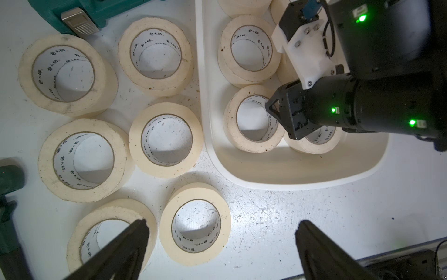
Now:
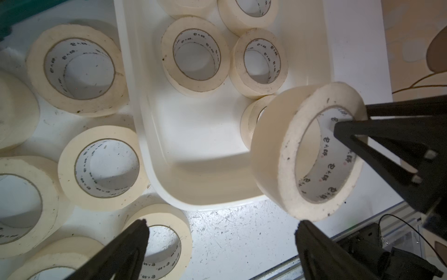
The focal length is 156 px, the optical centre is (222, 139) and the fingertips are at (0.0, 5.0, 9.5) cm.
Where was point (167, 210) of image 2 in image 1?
[211, 188]
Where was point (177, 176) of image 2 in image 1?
[227, 152]
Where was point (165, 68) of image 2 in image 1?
[222, 57]
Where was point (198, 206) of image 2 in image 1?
[245, 182]
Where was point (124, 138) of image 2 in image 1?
[183, 116]
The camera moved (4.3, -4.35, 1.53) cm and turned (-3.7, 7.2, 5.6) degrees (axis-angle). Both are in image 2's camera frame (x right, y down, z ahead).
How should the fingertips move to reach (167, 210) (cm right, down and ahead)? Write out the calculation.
Match in image 1: (211, 188)
Lens distortion: small
Corrected for the turn = (211, 188) rotated by (3.7, -7.2, -5.6) degrees = (196, 180)
Disparity in y = 180 - 210 = -30 px
Pixels from centre = 180 - 139 = 41 px
Depth = (focal length · move down - pixels from centre · move ahead) / disparity = (156 · (-4.35) - 41 · 1.53) / (-30) = (-678.6 - 62.73) / (-30) = -741.33 / (-30) = 24.7 cm
Right of the camera ≈ -8.7 cm
Down from the camera ≈ 10.5 cm
Offset = (right, down, depth) - fingertips = (-8.7, 10.5, 24.7) - (0.0, 5.0, 9.5) = (-8.7, 5.5, 15.2) cm
Between the fingers? no
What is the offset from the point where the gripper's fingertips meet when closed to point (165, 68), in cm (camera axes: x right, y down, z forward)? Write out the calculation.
Match in image 1: (222, 57)
Lens distortion: small
Corrected for the turn = (222, 57) rotated by (3.7, -7.2, -5.6) degrees = (193, 44)
Disparity in x = 193 - 165 = 28 px
Pixels from centre = 193 - 222 = -29 px
Depth = (focal length · move right - pixels from centre · move ahead) / disparity = (156 · 4.3 - (-29) · 1.53) / 28 = (670.8 - (-44.37)) / 28 = 715.17 / 28 = 25.5 cm
Right of the camera ≈ -9.4 cm
Down from the camera ≈ -10.9 cm
Offset = (right, down, depth) - fingertips = (-9.4, -10.9, 25.5) - (0.0, 5.0, 9.5) = (-9.4, -15.9, 16.0) cm
Between the fingers? no
